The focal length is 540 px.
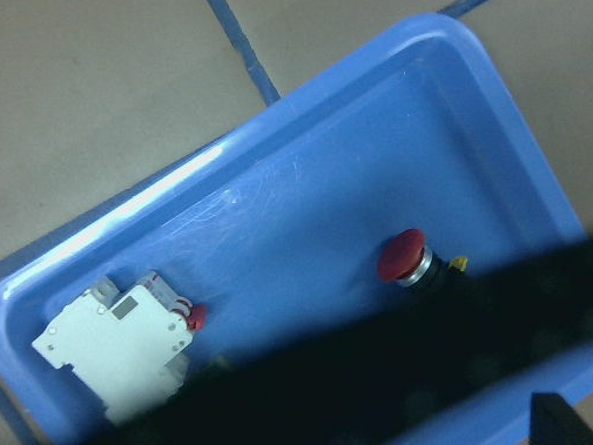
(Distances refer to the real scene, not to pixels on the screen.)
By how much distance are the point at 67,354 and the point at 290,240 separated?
14.1 centimetres

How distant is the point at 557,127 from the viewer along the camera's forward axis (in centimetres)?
34.5

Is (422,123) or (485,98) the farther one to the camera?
(422,123)

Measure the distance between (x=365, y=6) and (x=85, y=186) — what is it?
7.79 inches

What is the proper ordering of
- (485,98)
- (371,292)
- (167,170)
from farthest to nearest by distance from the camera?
(371,292) → (167,170) → (485,98)

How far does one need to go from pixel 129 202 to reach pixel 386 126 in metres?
0.16

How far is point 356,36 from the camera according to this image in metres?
0.32

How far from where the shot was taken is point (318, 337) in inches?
13.81

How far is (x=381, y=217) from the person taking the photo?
34.3 centimetres

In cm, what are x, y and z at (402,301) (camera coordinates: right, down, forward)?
(6.9, 5.1, 35.2)

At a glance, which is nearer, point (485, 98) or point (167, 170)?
point (485, 98)

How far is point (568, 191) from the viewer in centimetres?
35.2

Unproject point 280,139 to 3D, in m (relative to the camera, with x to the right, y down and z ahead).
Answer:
(-0.009, -0.048, 0.313)

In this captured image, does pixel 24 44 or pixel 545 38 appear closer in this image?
pixel 24 44

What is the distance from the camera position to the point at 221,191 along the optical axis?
12.95 inches

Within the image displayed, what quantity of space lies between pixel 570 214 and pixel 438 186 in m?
0.08

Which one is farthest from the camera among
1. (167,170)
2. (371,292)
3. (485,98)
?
(371,292)

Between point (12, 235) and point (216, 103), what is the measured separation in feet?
0.46

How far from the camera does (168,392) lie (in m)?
0.32

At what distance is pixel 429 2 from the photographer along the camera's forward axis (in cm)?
32.6

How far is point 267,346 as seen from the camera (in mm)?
349

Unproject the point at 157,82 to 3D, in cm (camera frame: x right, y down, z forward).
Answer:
(-8.1, -8.2, 31.9)

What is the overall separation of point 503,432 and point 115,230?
261 millimetres
